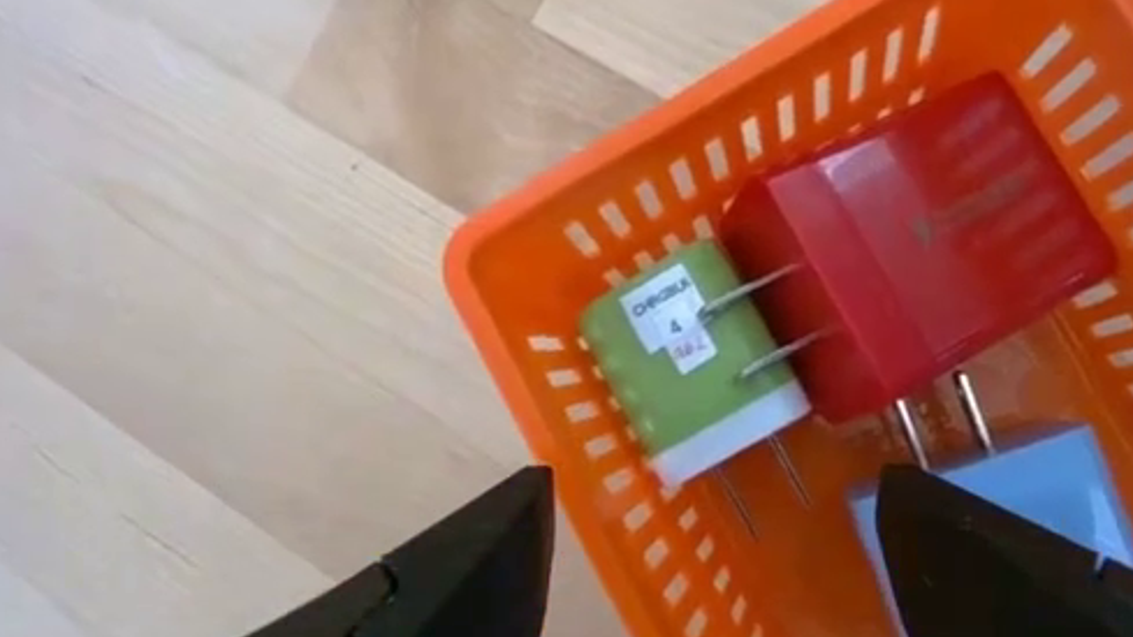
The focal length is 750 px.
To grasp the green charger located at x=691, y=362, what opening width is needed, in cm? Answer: approximately 3.0 centimetres
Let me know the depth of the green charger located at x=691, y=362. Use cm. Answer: approximately 13.7 centimetres
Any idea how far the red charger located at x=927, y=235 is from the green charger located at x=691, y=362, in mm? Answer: approximately 46 millimetres
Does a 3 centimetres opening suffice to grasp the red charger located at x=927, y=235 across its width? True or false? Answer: false
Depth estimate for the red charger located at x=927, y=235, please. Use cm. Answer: approximately 12.9 centimetres
